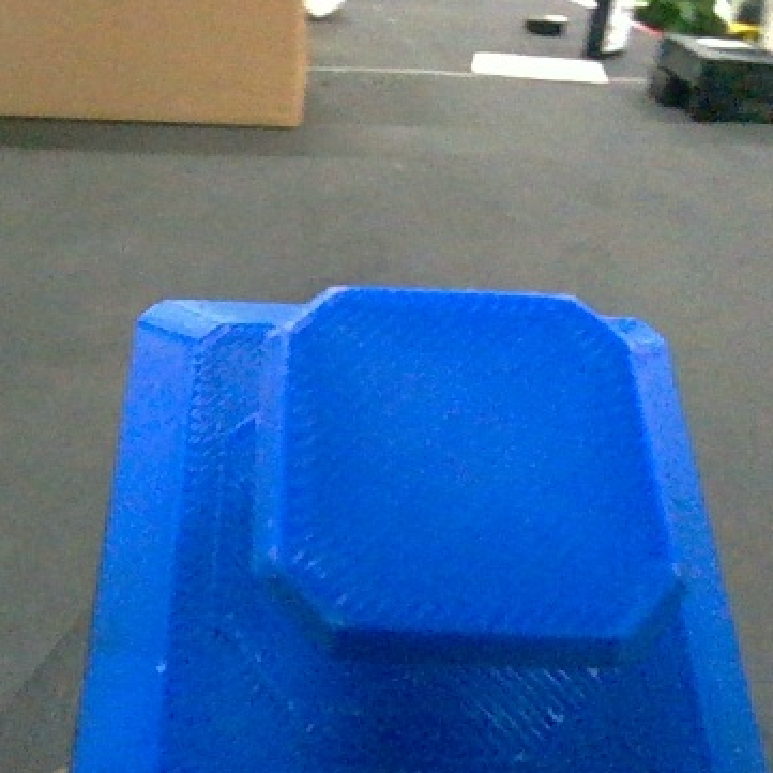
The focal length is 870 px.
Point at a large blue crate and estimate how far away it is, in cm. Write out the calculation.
Position in the image: (371, 446)
Edge pixels: (99, 587), (722, 587)
Size in the image = 722 - 99 = 623 px
Real size ~ 4.8 cm
Depth = focal length * real size / size in the image = 870 * 4.8 / 623 = 6.7 cm
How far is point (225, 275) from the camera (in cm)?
74.2
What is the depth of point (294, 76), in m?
1.074
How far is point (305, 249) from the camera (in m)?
0.793
